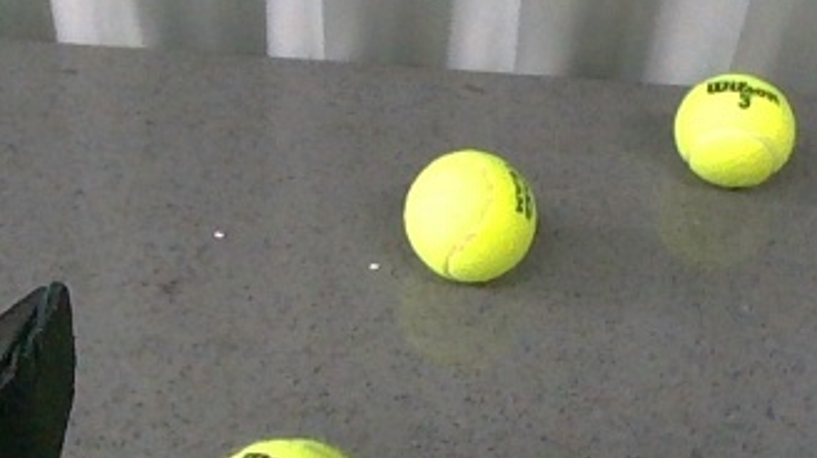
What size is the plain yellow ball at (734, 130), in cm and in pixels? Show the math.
True span ~ 6.8 cm
Opposite edges: (676, 130), (795, 130)
Span in the image = 795 - 676 = 119 px
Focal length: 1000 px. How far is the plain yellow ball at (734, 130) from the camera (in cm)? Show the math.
Depth = focal length * true span / span in the image = 1000 * 6.8 / 119 = 57.1 cm
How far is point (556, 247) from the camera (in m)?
0.552
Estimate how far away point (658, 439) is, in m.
0.438
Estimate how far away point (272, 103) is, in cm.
67.1
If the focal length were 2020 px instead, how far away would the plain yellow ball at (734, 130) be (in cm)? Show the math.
Depth = focal length * true span / span in the image = 2020 * 6.8 / 119 = 115.4 cm
